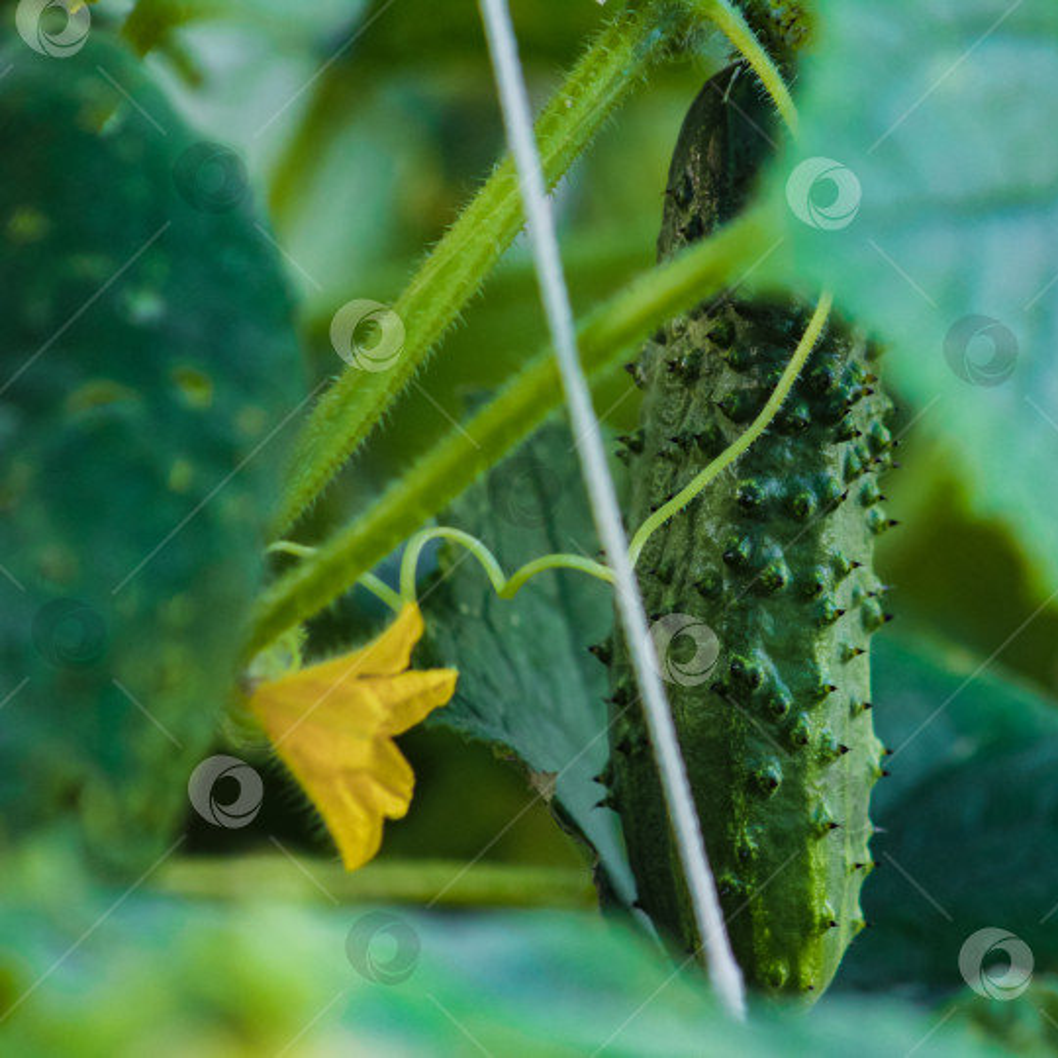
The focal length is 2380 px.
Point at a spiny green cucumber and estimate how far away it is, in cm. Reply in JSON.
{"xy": [753, 590], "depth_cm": 29.9}
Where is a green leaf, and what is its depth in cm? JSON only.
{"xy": [533, 633], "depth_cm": 36.1}
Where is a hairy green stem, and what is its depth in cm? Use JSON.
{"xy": [508, 422], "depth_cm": 28.5}
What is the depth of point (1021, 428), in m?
0.245
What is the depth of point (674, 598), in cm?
30.3
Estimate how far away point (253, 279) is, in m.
0.252
